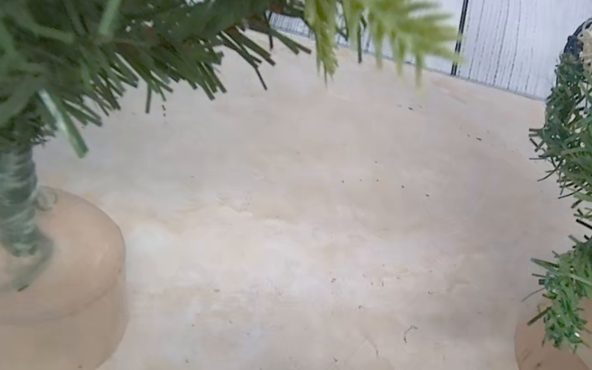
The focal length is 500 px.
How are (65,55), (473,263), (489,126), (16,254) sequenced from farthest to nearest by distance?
(489,126) > (473,263) > (16,254) > (65,55)

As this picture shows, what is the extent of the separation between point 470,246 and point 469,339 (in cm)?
9.5

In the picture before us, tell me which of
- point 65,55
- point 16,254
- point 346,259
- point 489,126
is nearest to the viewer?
point 65,55

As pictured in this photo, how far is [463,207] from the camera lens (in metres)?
0.436

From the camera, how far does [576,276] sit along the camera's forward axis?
0.804 feet

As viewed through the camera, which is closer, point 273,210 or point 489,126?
point 273,210

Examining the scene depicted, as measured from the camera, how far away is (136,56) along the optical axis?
0.479ft

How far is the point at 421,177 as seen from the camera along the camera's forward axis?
451mm

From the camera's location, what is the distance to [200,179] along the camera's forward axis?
0.373m

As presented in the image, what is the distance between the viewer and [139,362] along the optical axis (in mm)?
262

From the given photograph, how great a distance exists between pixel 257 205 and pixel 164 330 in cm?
11.6

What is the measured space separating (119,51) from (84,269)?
0.125 metres

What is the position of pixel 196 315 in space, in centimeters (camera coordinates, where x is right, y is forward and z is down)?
(-5.4, 29.0, 7.1)

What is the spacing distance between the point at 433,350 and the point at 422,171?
188mm

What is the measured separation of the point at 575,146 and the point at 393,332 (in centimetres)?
15.1

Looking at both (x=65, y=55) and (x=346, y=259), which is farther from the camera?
(x=346, y=259)

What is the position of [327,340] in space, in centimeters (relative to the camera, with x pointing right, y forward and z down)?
(2.0, 29.7, 8.9)

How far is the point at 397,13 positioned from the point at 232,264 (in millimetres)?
247

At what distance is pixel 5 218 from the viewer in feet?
0.708

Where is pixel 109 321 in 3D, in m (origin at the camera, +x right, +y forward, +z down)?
(-0.086, 0.250, 0.063)

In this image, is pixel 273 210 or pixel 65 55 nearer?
pixel 65 55

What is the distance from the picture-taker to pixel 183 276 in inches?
12.18

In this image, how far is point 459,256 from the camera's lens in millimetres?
387
